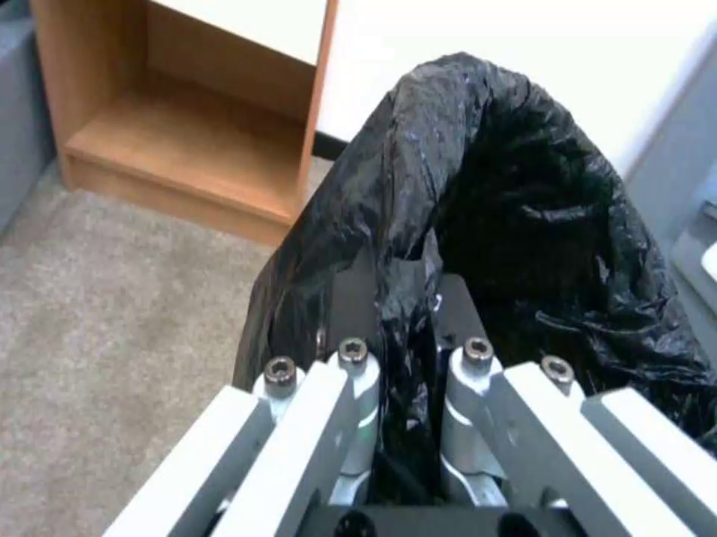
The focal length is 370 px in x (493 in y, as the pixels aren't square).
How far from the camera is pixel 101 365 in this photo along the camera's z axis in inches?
18.28

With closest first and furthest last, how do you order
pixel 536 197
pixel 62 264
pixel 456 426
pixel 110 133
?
pixel 456 426 → pixel 536 197 → pixel 62 264 → pixel 110 133

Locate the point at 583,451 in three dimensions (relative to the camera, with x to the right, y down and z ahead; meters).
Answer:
(0.038, 0.023, 0.061)

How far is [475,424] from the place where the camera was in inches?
3.55

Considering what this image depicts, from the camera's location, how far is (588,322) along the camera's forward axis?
24.9 cm

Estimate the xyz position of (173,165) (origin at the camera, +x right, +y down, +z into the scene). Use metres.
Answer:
(-0.324, -0.134, 0.635)

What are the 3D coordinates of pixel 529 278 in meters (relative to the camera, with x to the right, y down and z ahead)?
(0.117, 0.006, 0.251)

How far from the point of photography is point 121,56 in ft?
2.256

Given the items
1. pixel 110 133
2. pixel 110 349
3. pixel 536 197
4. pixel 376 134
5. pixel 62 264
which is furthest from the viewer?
pixel 110 133

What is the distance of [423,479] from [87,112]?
74.4cm

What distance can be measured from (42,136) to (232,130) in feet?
1.012

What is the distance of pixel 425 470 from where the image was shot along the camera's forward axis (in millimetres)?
104

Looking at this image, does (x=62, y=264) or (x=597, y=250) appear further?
(x=62, y=264)

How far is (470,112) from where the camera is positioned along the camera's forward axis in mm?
159

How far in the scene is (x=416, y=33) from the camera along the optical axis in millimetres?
807

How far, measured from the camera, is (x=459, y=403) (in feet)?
0.297

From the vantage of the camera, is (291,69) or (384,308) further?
(291,69)

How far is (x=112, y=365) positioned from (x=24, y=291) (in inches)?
5.95

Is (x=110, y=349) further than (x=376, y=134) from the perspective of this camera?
Yes

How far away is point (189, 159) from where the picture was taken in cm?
65.9

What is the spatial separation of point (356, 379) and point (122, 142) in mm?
703

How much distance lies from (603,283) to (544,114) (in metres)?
0.106

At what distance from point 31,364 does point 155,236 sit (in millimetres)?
225
